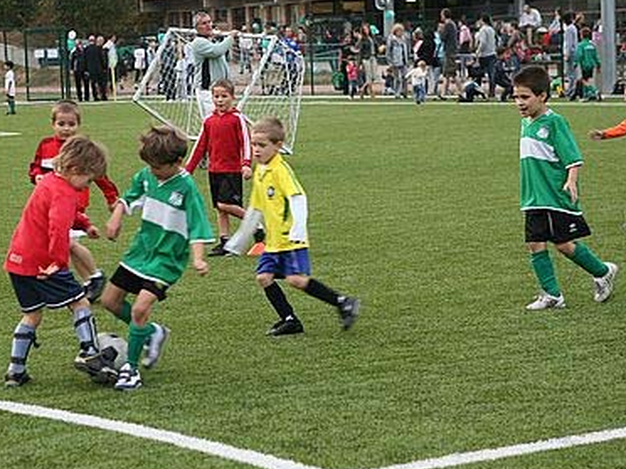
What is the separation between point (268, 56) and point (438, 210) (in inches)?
239

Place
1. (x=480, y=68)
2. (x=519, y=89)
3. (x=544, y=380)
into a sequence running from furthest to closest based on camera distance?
(x=480, y=68), (x=519, y=89), (x=544, y=380)

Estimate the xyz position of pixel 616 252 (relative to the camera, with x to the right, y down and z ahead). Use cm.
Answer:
(249, 15, 1303)

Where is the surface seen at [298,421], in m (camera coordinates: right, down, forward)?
(-0.07, 0.89, 7.48)

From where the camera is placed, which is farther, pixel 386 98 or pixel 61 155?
pixel 386 98

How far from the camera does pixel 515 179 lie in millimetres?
19232

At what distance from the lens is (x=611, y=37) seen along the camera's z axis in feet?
121

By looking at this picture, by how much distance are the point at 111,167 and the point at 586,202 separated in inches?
349

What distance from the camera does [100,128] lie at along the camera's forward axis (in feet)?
111

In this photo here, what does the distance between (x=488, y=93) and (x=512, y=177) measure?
68.2 feet

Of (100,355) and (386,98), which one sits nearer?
(100,355)

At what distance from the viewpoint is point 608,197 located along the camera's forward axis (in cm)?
1702

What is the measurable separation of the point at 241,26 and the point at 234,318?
6431 cm

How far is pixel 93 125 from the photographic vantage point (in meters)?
35.2

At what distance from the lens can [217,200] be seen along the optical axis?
14013 millimetres

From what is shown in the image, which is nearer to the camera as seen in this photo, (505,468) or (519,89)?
(505,468)

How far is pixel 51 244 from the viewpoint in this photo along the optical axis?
812 cm

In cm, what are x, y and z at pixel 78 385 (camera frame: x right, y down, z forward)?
(-128, 82, 848)

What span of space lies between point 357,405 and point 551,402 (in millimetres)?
941

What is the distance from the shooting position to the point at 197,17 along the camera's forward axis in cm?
1807

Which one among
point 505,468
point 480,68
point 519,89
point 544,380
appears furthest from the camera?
point 480,68

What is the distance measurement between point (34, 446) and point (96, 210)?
34.7ft

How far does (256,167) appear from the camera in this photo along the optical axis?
392 inches
